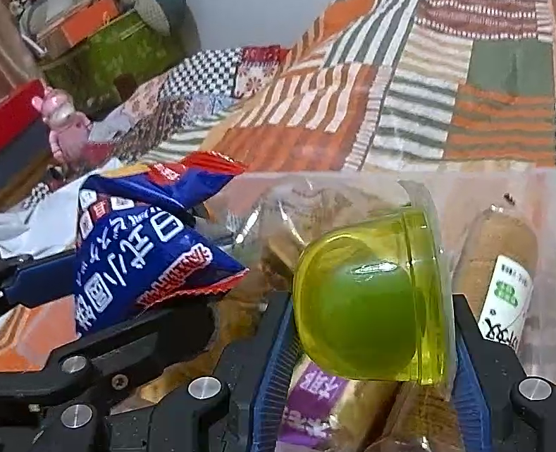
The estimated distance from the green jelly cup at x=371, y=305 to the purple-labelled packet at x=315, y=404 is 88 mm.
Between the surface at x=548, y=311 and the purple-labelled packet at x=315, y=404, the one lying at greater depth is the purple-labelled packet at x=315, y=404.
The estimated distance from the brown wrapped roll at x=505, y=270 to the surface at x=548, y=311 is 25 mm.
